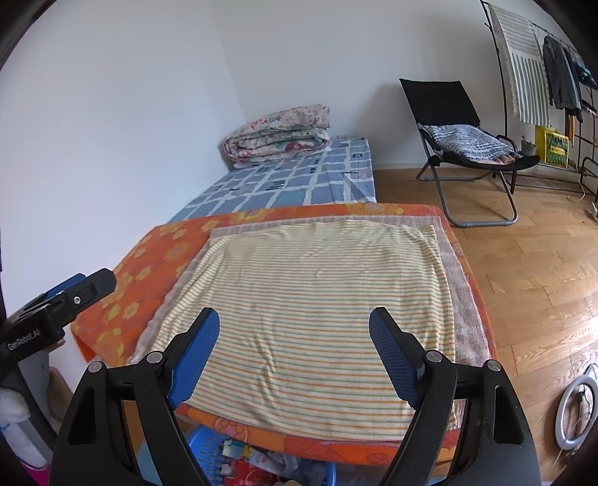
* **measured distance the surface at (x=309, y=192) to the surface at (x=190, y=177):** 78.2 centimetres
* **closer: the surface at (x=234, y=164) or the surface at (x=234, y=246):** the surface at (x=234, y=246)
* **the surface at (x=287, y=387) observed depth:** 28.1 centimetres
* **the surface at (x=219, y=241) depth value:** 62.5 centimetres
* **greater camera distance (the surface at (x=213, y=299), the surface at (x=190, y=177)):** the surface at (x=190, y=177)
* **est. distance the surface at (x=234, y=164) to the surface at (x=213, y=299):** 142.8 centimetres
